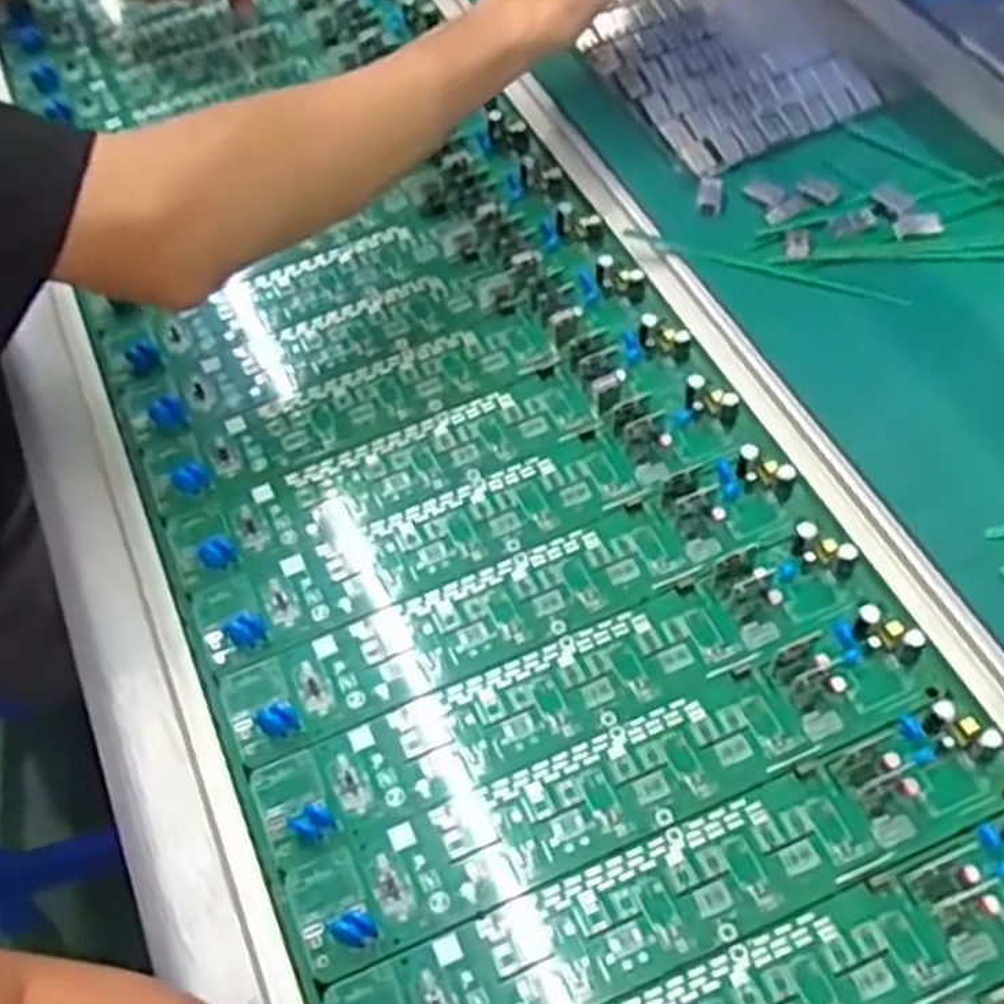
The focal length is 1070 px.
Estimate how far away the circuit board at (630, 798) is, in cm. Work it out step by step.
Endpoints: (282, 882), (915, 698)
Real span ≈ 26.5 cm
Span in pixels = sqrt((915 - 282)^2 + (882 - 698)^2) = 659 px
Distance from the camera = focal length * real span / span in pixels = 1070 * 26.5 / 659 = 43.0 cm
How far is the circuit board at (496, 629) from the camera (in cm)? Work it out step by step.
Endpoints: (222, 660), (770, 534)
Real span ≈ 25.2 cm
Span in pixels = sqrt((770 - 222)^2 + (660 - 534)^2) = 562 px
Distance from the camera = focal length * real span / span in pixels = 1070 * 25.2 / 562 = 48.0 cm
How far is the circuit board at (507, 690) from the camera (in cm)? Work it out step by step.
Endpoints: (254, 794), (845, 718)
Real span ≈ 25.4 cm
Span in pixels = sqrt((845 - 254)^2 + (794 - 718)^2) = 596 px
Distance from the camera = focal length * real span / span in pixels = 1070 * 25.4 / 596 = 45.6 cm
